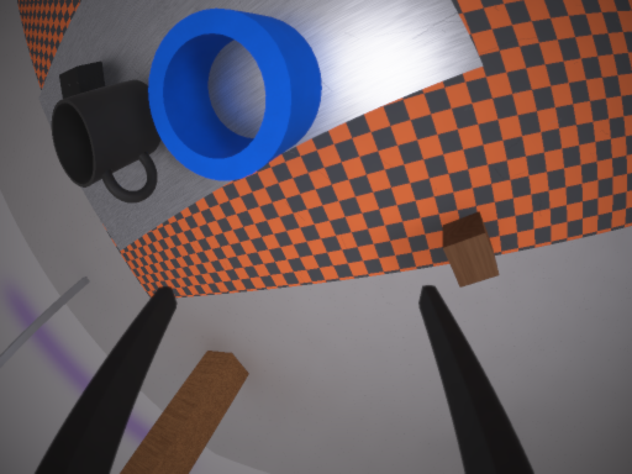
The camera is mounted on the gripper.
To bring the fingertips to the mug, the gripper must move 0.148m to the left, 0.037m up and 0.125m forward.
The TCP reaches the roll of tape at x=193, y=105 after a tool-frame translation of 0.082m to the left, 0.048m up and 0.141m forward.
Along the gripper's pointing direction, the surface at x=430, y=177 lies ahead of the fingertips by 0.113m.
In the photo, the block near x=469, y=249 is found to the right of the gripper.
From the hand camera's perspective, the surface at x=596, y=119 is offset from the gripper centerline by 0.065m up.
The lateral correction needed for the surface at x=430, y=177 is to the right.
Compared with the fingertips, the surface at x=596, y=119 sits off to the side by 0.180m to the right.
